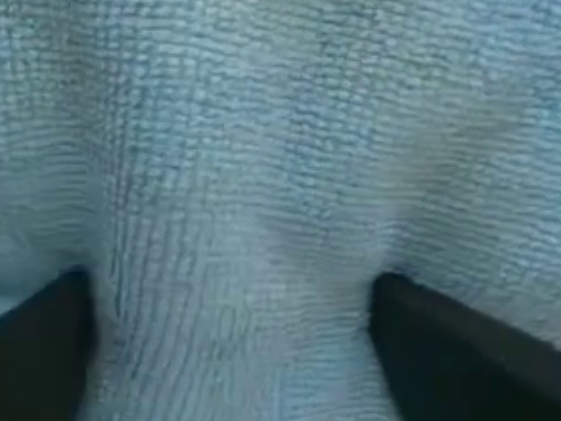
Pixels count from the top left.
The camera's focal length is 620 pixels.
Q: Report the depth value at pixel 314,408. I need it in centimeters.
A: 11.1 cm.
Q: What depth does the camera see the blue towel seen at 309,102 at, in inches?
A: 3.5 in.
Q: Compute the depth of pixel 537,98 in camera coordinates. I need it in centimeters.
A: 9.8 cm.
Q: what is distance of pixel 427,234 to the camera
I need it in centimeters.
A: 10.5 cm.
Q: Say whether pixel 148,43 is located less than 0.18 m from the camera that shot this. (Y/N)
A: Y.
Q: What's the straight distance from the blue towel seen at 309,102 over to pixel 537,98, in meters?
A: 0.035 m.
